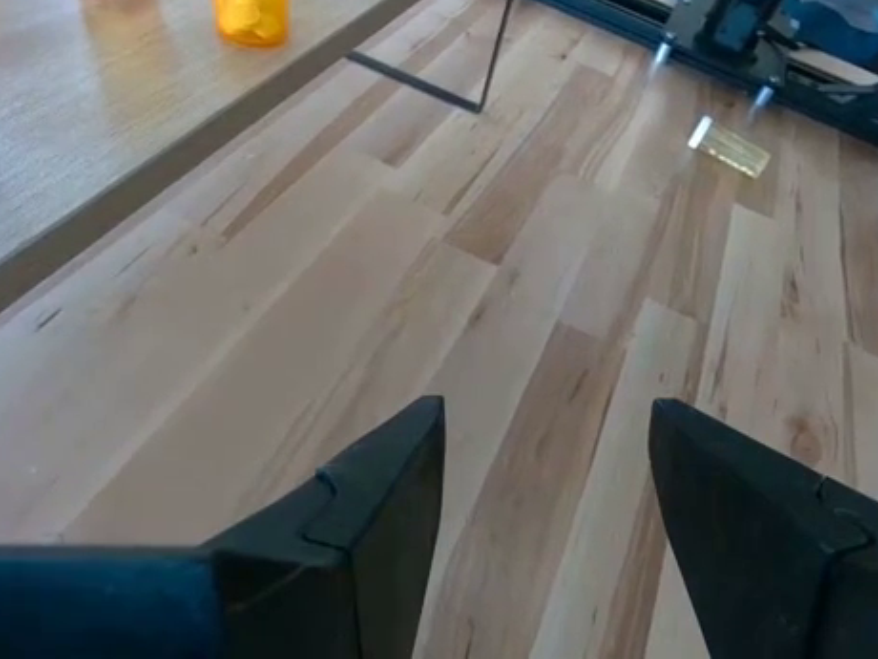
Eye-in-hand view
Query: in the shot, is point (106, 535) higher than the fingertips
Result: no
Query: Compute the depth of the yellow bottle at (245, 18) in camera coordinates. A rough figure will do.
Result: ~193 mm
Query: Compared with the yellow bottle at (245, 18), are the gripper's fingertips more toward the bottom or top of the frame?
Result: bottom
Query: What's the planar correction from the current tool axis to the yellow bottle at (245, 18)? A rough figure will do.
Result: left: 92 mm and up: 79 mm
